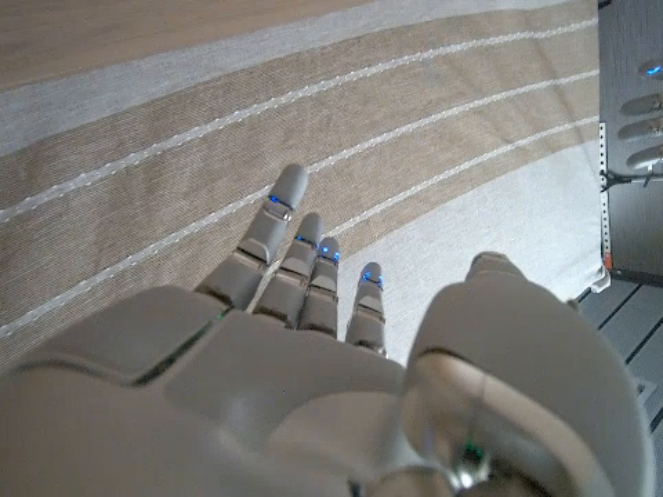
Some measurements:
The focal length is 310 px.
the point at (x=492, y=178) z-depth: 68.8 centimetres
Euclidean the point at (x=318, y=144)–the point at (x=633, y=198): 206.7 centimetres
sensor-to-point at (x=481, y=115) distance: 65.8 centimetres
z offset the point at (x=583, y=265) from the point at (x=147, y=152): 41.2 centimetres
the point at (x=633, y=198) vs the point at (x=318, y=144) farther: the point at (x=633, y=198)
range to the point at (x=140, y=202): 44.8 centimetres
